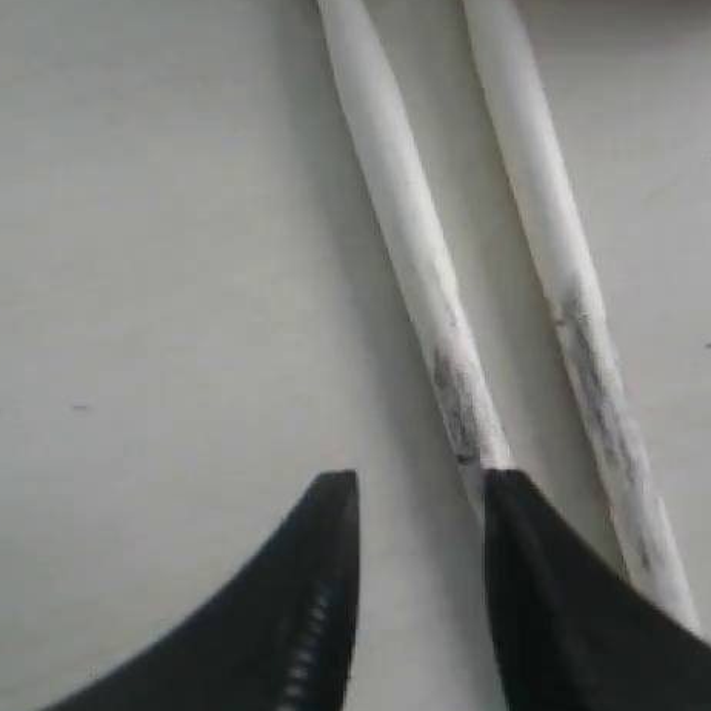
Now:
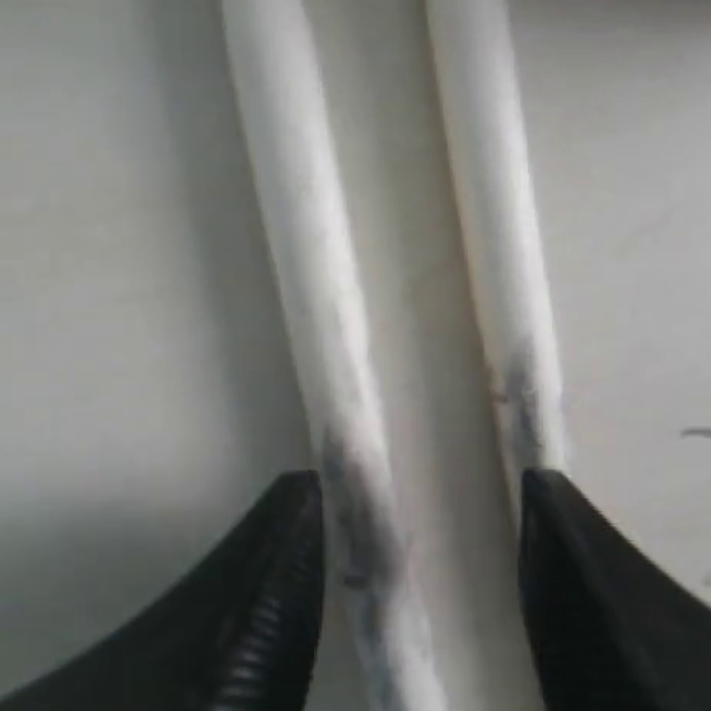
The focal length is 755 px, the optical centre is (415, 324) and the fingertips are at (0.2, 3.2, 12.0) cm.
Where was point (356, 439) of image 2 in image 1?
[457, 354]
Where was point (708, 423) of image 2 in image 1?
out of view
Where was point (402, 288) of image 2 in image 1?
[478, 246]
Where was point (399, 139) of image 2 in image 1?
[463, 142]
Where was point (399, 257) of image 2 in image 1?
[473, 224]
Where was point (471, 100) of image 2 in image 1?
[512, 109]
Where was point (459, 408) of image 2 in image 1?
[529, 330]
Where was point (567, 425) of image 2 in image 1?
[611, 339]
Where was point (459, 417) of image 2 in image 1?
[530, 337]
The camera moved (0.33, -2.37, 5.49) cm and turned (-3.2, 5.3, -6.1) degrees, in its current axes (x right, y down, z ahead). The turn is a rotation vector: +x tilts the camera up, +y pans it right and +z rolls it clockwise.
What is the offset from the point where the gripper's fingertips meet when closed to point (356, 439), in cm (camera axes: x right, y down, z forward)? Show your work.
In image 1: (457, 354)
Lens distortion: small
With the camera's turn undone = (457, 354) rotated by (3.2, -5.3, 6.1) degrees = (386, 312)
Parallax in y = 312 - 439 = -127 px
Pixels from centre = 312 - 324 = -12 px
Depth = (focal length * move down - pixels from centre * move ahead) / parallax = (755 * (-2.37) - (-12) * 5.49) / (-127) = (-1789.35 - (-65.88)) / (-127) = -1723.47 / (-127) = 13.6 cm
Right of the camera = (x - centre x) * depth / focal length = (356 - 415) * 13.6 / 755 = -1.1 cm
Down from the camera = (y - centre y) * depth / focal length = (439 - 324) * 13.6 / 755 = 2.1 cm
From the fingertips = (right, down, depth) - fingertips = (-1.1, 2.1, 13.6) - (0.2, 3.2, 12.0) = (-1.3, -1.1, 1.6) cm
Between the fingers? no
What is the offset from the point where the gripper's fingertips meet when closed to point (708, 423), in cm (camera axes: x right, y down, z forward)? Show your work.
In image 1: out of view, so can't triangulate
Depth ~ 16.4 cm
Right of the camera = (x - centre x) * depth / focal length = (708 - 415) * 16.4 / 755 = 6.4 cm
Down from the camera = (y - centre y) * depth / focal length = (423 - 324) * 16.4 / 755 = 2.2 cm
From the fingertips = (right, down, depth) - fingertips = (6.4, 2.2, 16.4) - (0.2, 3.2, 12.0) = (6.2, -1.0, 4.4) cm
Between the fingers? no
